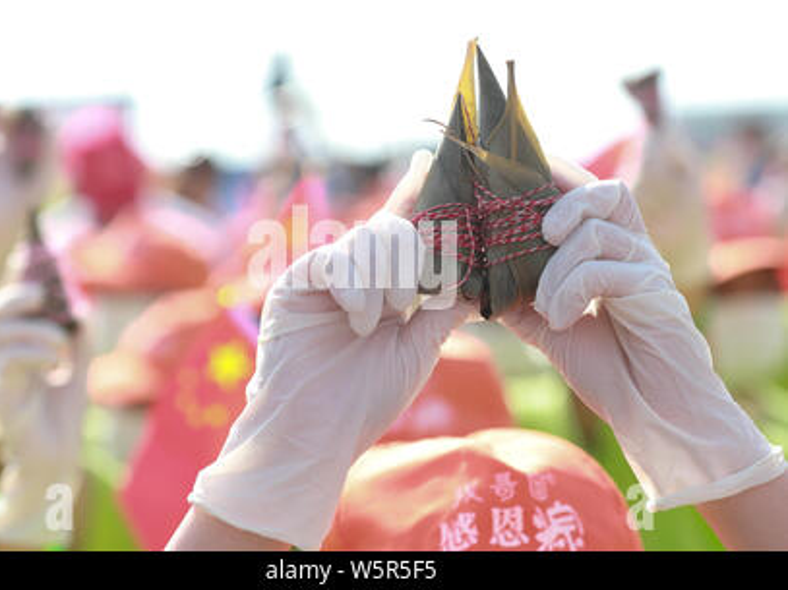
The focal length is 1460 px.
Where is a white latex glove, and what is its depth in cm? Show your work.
Position in the image: (326, 385)
Opposite edges: (248, 529), (426, 157)
Span in the image = √((426 - 248)² + (529 - 157)²) = 412 px
Real span ≈ 19.2 cm
Distance = focal length · real span / span in the image = 1460 · 19.2 / 412 = 68.0 cm
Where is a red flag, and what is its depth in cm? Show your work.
Position in the image: (188, 418)
Opposite edges: (140, 540), (237, 308)
Span in the image = √((237 - 140)² + (540 - 308)²) = 251 px
Real span ≈ 19.3 cm
Distance = focal length · real span / span in the image = 1460 · 19.3 / 251 = 112.3 cm
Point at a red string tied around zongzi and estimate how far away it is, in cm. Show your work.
Position in the image: (488, 225)
Opposite edges: (423, 236), (556, 200)
Span in the image = √((556 - 423)² + (236 - 200)²) = 138 px
Real span ≈ 6.6 cm
Distance = focal length · real span / span in the image = 1460 · 6.6 / 138 = 69.8 cm
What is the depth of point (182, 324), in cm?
153.9
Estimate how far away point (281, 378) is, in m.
0.68
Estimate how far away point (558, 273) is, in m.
0.68
